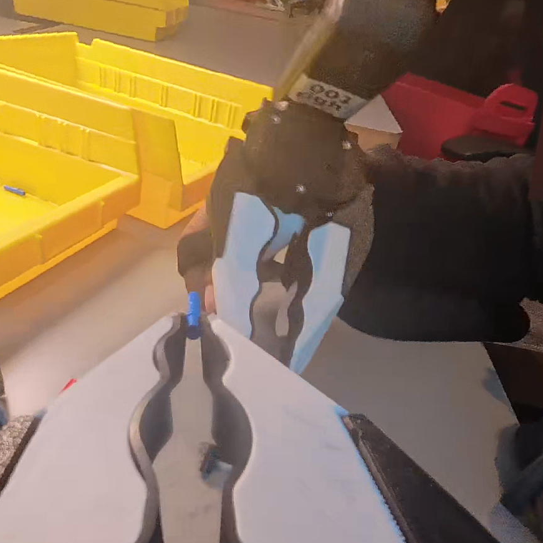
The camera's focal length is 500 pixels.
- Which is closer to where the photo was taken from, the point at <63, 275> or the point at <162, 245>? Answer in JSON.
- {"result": "point at <63, 275>"}
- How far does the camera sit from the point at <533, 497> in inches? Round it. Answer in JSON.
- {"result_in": 10}
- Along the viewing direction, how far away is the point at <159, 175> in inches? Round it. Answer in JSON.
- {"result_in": 18}
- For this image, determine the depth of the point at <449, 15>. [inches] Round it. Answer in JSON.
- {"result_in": 57}
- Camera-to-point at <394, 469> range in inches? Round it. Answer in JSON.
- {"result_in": 3}
